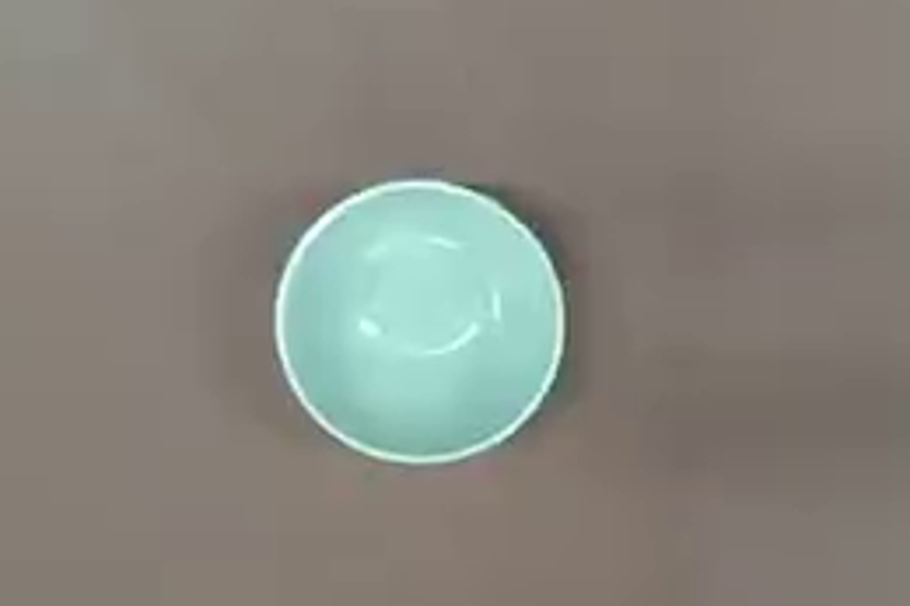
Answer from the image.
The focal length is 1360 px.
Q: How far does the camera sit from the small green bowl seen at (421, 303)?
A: The small green bowl seen at (421, 303) sits about 23.6 inches away.
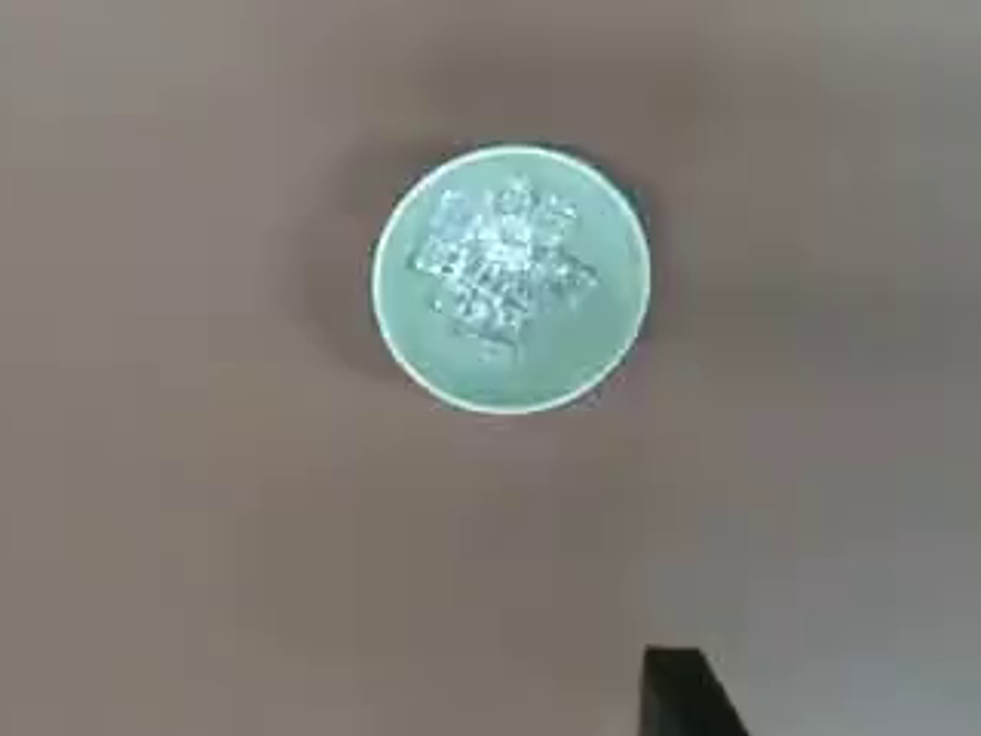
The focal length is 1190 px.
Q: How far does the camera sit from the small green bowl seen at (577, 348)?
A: The small green bowl seen at (577, 348) sits about 20.9 inches away.
